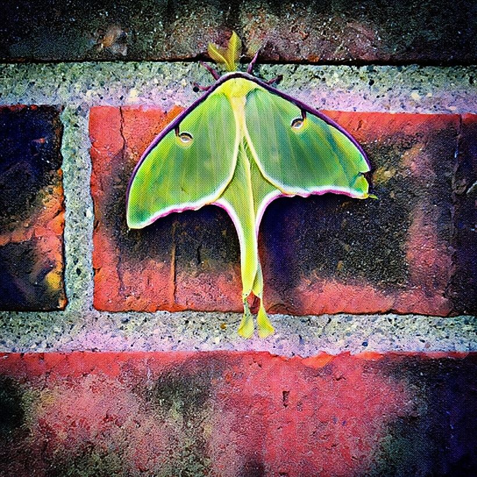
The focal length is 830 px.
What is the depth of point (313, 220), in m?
0.242
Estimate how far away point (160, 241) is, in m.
0.242
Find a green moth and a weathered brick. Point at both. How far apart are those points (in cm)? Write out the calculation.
Green moth: at (242, 162), depth ≈ 23.2 cm
Weathered brick: at (291, 230), depth ≈ 24.2 cm
Offset in the image plane ≈ 2.4 cm
Depth offset = 24.2 − 23.2 = 1.0 cm
Total distance = √(offset in the image plane² + depth offset²) = √(2.4² + 1.0²) = 2.6 cm
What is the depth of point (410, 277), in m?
0.244
